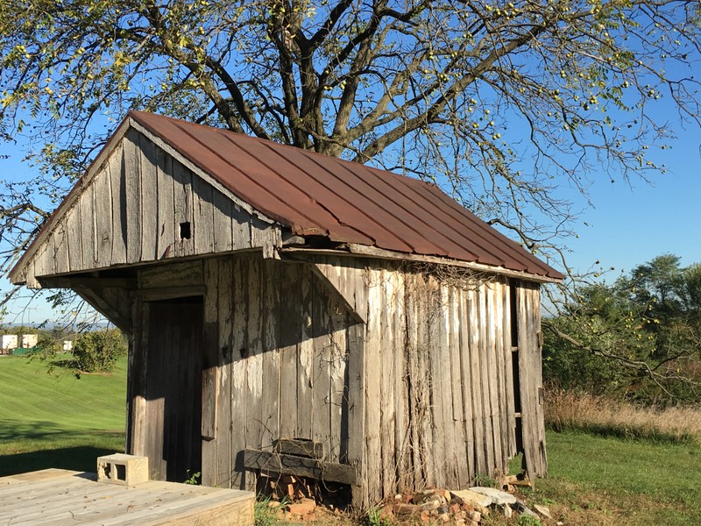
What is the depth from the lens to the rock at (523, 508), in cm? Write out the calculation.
Opposite edges: (513, 502), (538, 518)
True size across the view ≈ 30.4 cm
Size in the image = √((538 − 513)² + (518 − 502)²) = 30 px
Focal length ≈ 730 px
Depth = focal length × true size ÷ size in the image = 730 × 30.4 ÷ 30 = 739.7 cm
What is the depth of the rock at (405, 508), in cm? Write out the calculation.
Opposite edges: (393, 508), (419, 508)
True size across the view ≈ 24.7 cm
Size in the image = 419 − 393 = 26 px
Depth = focal length × true size ÷ size in the image = 730 × 24.7 ÷ 26 = 693.5 cm
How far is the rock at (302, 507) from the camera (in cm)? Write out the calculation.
Opposite edges: (288, 510), (316, 505)
True size across the view ≈ 27.2 cm
Size in the image = √((316 − 288)² + (510 − 505)²) = 28 px
Depth = focal length × true size ÷ size in the image = 730 × 27.2 ÷ 28 = 709.1 cm
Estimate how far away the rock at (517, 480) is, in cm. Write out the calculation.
Opposite edges: (502, 481), (531, 481)
True size across the view ≈ 37.0 cm
Size in the image = 531 − 502 = 29 px
Depth = focal length × true size ÷ size in the image = 730 × 37.0 ÷ 29 = 931.4 cm
